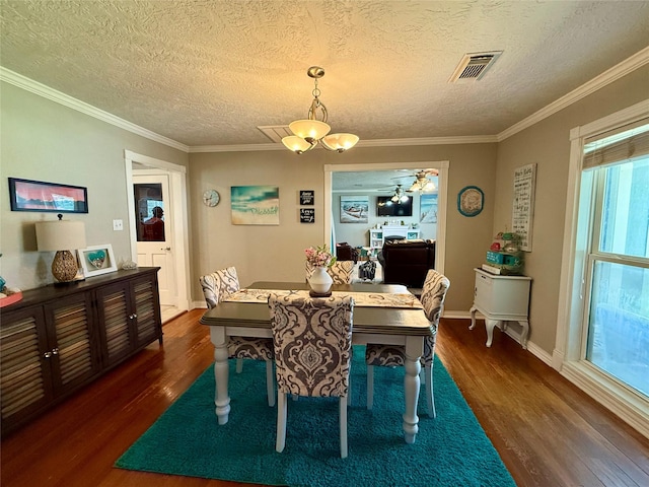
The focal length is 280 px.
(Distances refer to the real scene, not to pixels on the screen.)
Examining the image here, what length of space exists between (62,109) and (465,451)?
13.0 feet

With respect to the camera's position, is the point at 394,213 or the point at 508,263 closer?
the point at 508,263

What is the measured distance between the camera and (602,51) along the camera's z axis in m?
1.73

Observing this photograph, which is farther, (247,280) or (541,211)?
(247,280)

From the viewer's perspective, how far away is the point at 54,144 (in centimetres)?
231

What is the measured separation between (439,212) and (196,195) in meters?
3.48

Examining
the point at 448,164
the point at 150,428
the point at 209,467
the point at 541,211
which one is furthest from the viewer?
the point at 448,164

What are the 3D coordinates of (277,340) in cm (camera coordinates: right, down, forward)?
(-26, 54, 155)

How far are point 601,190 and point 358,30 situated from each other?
2299 mm

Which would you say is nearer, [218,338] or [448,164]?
[218,338]

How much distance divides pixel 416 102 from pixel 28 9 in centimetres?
257

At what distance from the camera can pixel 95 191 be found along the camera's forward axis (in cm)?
269

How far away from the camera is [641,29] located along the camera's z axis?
1.53 metres

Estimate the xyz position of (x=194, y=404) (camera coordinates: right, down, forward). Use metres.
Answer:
(-0.97, 1.19, 2.06)

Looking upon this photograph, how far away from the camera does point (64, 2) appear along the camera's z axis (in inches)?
53.0

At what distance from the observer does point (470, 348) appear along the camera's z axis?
294 centimetres

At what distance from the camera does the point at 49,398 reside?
1.91 metres

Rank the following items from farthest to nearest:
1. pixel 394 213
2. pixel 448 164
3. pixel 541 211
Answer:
1. pixel 394 213
2. pixel 448 164
3. pixel 541 211

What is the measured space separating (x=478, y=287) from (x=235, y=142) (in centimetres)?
366

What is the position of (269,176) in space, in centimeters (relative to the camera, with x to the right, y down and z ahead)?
(-79, -96, 397)

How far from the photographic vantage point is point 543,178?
9.00 feet

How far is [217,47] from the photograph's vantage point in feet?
5.54

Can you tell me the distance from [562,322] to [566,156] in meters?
1.46
